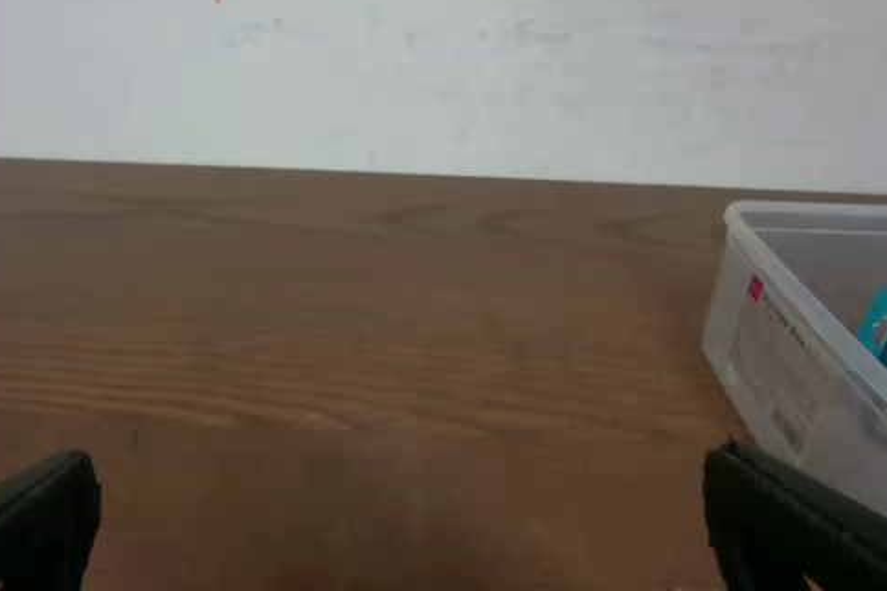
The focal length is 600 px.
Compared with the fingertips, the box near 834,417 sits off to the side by 177 millimeters to the right.
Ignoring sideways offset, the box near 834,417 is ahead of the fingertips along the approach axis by 126 millimeters.
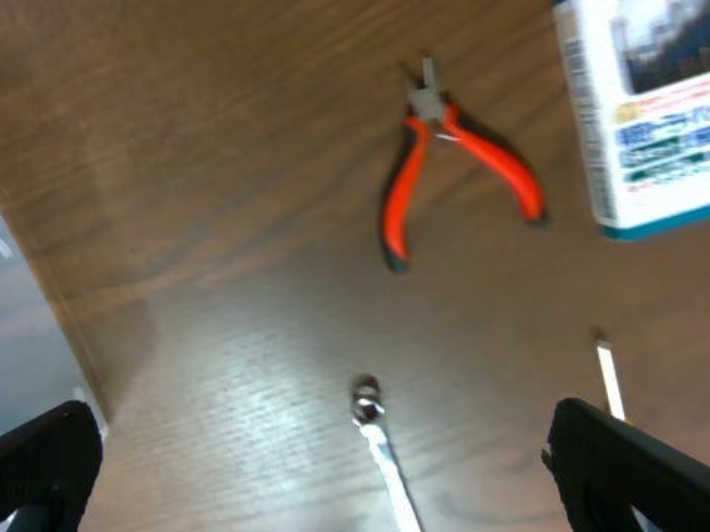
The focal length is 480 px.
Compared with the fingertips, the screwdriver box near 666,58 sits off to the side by 163 millimeters to the right.
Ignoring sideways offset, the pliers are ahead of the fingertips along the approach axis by 181 millimeters.
